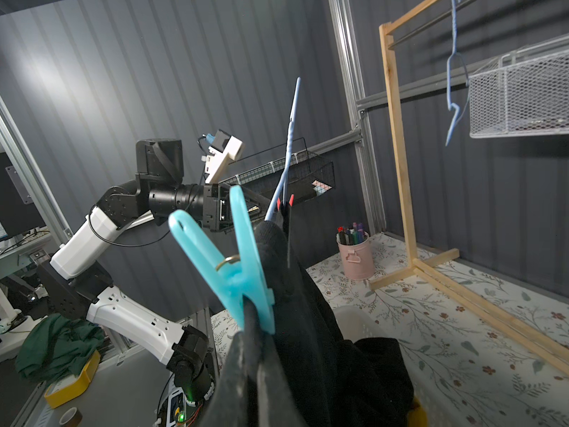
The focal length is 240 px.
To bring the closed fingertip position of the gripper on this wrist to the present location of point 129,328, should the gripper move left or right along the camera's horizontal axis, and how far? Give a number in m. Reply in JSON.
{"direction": "left", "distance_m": 0.310}

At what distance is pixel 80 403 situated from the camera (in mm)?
585

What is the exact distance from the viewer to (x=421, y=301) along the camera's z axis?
640 mm

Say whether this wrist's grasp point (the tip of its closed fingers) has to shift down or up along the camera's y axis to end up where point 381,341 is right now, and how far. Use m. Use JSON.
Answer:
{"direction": "down", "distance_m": 0.155}

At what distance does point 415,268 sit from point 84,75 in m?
1.036

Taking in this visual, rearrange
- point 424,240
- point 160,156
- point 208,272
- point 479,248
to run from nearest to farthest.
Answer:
1. point 208,272
2. point 160,156
3. point 479,248
4. point 424,240

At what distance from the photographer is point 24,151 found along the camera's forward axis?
0.552 meters

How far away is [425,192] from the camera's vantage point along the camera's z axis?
0.796m

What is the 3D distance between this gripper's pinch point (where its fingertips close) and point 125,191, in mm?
374

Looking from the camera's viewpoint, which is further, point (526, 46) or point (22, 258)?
point (22, 258)

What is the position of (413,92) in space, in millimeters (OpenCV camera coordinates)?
(339, -303, 683)

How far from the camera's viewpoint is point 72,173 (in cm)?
60.6

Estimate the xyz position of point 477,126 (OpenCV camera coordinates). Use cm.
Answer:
(35.3, -15.2, 49.0)

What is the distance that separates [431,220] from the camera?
0.812m

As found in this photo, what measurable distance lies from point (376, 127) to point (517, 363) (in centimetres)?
66.1

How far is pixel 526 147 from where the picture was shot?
0.546 metres

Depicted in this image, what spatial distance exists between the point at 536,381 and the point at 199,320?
0.770 meters

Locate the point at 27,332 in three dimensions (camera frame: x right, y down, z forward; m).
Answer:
(-1.048, 0.457, 0.853)

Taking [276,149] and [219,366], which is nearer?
[219,366]

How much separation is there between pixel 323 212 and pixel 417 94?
43.8cm

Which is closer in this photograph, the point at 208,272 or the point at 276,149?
the point at 208,272

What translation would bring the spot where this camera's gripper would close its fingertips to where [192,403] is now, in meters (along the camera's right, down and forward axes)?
(-0.192, 0.339, 0.413)

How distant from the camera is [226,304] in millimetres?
81

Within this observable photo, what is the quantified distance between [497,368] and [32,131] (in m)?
1.141

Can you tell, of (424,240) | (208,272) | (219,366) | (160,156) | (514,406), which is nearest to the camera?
(208,272)

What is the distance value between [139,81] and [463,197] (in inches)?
36.87

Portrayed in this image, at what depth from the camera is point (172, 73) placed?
65.4cm
